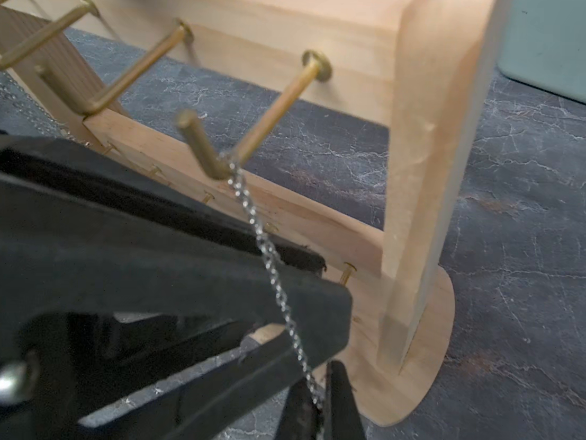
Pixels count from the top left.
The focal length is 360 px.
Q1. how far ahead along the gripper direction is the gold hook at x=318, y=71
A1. 13 mm

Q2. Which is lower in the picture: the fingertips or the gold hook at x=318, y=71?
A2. the fingertips

